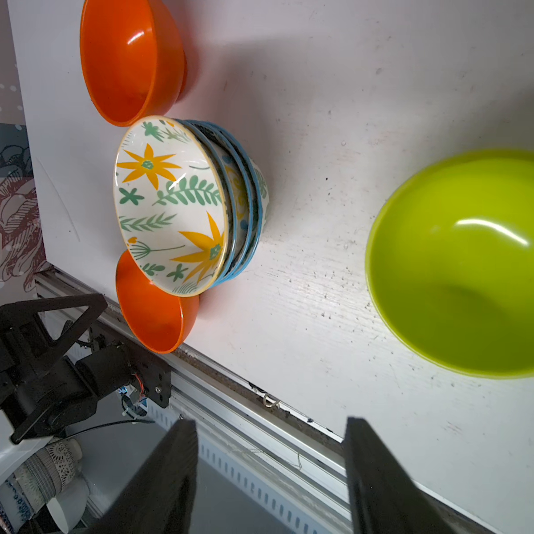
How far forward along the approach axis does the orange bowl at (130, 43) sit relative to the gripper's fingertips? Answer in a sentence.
The forward distance from the fingertips along the approach axis to the orange bowl at (130, 43) is 28.5 cm.
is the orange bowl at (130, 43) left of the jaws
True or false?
true
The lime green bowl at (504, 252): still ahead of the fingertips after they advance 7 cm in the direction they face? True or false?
true
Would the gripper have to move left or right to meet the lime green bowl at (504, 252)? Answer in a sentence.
The lime green bowl at (504, 252) is positioned to the gripper's right.
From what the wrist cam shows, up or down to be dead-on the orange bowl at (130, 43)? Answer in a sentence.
Seen from the hand camera, aiming at the orange bowl at (130, 43) calls for a shift up.
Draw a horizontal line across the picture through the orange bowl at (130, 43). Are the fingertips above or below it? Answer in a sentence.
In the picture, the fingertips are below the orange bowl at (130, 43).
